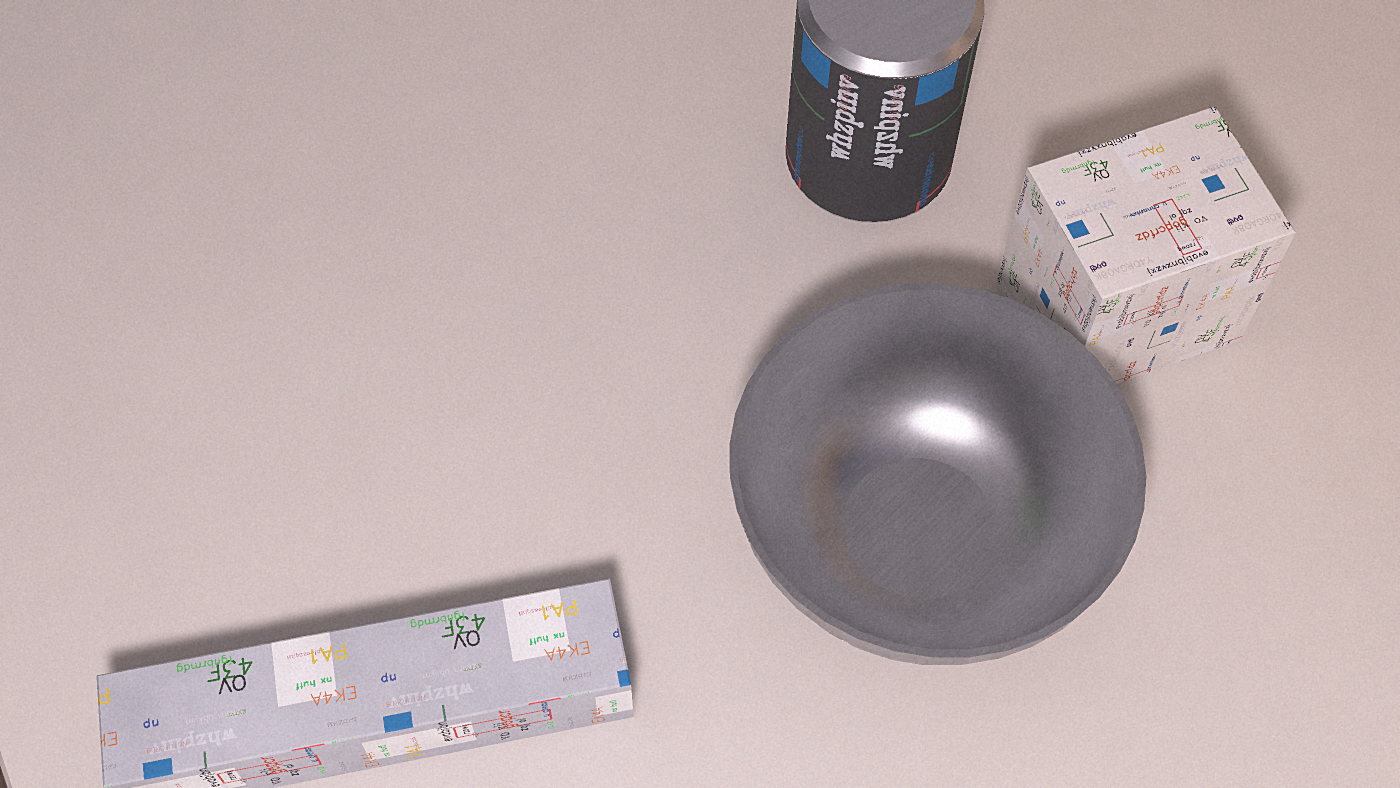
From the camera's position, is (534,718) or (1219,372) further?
(1219,372)

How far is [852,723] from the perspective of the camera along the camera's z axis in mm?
719

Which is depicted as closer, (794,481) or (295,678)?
(295,678)

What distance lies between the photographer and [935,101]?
75.3 cm

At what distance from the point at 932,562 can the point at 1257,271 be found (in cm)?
17.1

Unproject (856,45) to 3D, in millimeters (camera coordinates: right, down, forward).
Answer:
(61, -135, 733)

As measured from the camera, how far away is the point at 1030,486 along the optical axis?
754 millimetres

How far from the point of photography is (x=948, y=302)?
2.429ft

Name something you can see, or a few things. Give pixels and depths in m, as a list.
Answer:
- box [368, 694]: 0.684 m

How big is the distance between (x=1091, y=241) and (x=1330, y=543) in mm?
159

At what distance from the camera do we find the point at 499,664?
0.689 metres

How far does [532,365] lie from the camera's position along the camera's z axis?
2.596 ft

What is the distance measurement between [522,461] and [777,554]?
0.388 feet

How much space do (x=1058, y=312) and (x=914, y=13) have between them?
0.131 metres

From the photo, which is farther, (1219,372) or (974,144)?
(974,144)

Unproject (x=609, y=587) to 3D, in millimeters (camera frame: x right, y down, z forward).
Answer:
(-34, 72, 704)

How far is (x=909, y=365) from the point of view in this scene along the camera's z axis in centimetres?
76.2

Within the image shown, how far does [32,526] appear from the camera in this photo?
2.478ft
